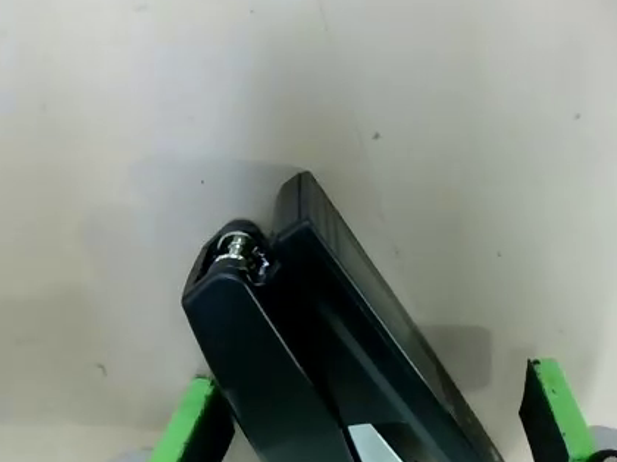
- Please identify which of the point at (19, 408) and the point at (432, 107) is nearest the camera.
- The point at (432, 107).
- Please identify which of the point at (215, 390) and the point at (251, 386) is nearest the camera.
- The point at (251, 386).
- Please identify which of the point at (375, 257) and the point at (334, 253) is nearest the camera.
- The point at (334, 253).
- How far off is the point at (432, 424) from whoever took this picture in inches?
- Approximately 4.5 inches.
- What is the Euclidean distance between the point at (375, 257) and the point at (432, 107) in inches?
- Approximately 1.5 inches.
